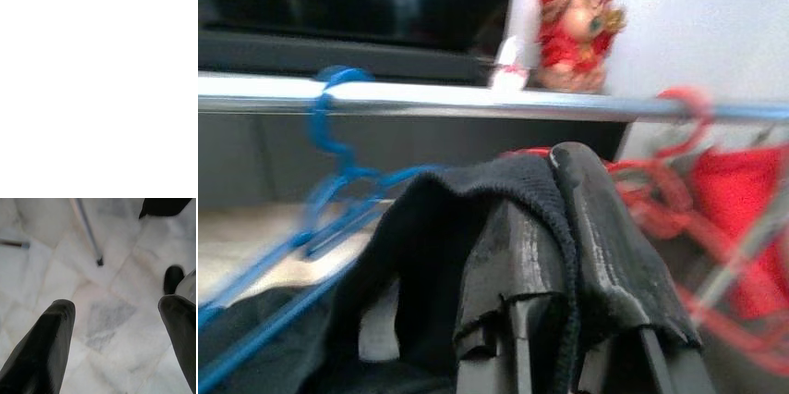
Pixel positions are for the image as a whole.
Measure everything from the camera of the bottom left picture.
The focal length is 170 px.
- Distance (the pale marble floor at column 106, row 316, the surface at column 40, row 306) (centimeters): 28.8
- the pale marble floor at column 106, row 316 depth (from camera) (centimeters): 63.8
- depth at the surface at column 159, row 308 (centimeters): 10.6
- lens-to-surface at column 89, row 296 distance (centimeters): 64.5
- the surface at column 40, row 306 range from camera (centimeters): 71.6
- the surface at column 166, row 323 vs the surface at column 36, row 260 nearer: surface at column 166, row 323
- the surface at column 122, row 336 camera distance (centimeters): 63.2
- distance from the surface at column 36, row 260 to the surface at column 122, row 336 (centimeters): 46.4
